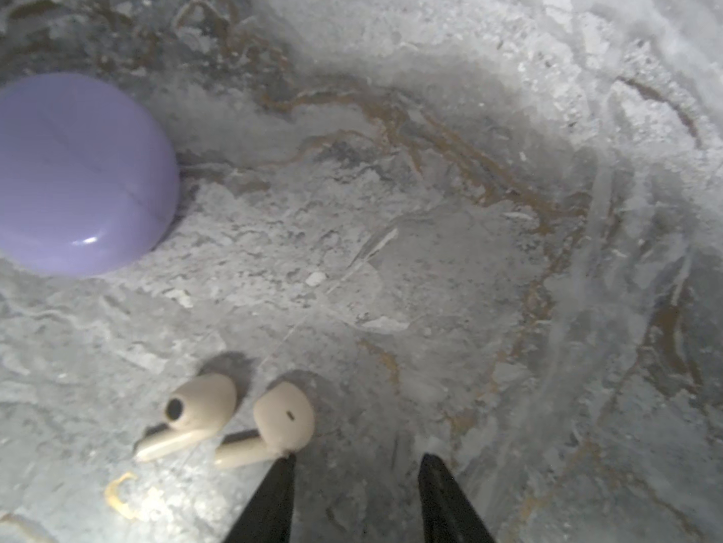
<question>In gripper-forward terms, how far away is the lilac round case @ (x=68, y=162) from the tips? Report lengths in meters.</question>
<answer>That'd be 0.03 meters.</answer>
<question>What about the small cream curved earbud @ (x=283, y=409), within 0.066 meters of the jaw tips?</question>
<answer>yes</answer>
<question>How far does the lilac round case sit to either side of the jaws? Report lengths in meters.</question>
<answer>Approximately 0.07 meters left.</answer>
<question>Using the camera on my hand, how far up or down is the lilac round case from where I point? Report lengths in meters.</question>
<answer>The lilac round case is 0.07 meters up.</answer>
